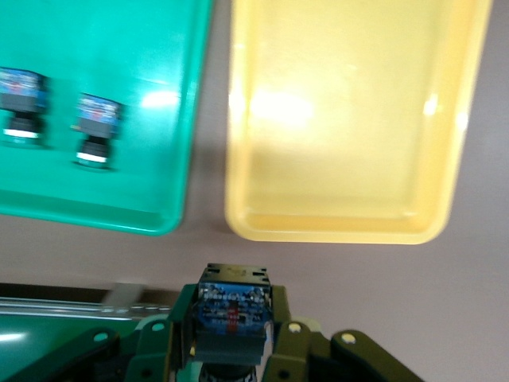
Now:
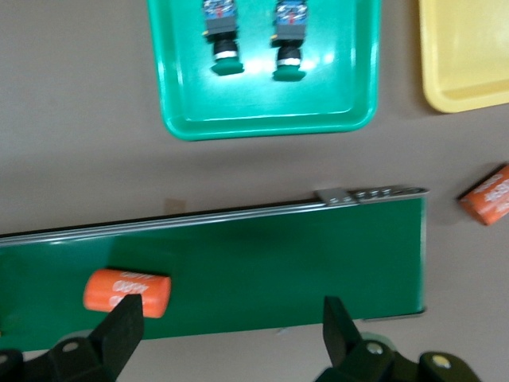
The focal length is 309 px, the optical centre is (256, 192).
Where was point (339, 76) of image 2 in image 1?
[154, 176]
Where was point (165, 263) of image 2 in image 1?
out of view
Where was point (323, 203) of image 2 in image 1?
[97, 309]
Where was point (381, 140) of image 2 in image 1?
[190, 247]
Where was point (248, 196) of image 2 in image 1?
[41, 275]
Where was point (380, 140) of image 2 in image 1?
[189, 247]
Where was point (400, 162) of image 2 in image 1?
hidden
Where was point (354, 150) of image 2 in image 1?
[161, 251]
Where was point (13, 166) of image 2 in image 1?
out of view
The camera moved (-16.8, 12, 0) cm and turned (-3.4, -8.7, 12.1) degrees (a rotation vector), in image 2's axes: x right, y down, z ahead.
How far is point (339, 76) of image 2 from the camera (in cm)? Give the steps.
Same point in image 1: (154, 176)
Lens distortion: small
With the camera's turn undone = (154, 176) rotated by (3.4, 8.7, -12.1) degrees = (200, 175)
Parallax in x = 200 - 339 = -139 px
Pixels from centre = 200 - 256 = -56 px
Depth = (focal length * move right - pixels from centre * move ahead) / parallax = (309 * (-16.8) - (-56) * 0) / (-139) = (-5191.2 - 0) / (-139) = -5191.2 / (-139) = 37.3 cm
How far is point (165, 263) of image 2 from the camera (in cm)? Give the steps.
Same point in image 1: out of view, so can't triangulate
Depth by eye ~ 36.2 cm
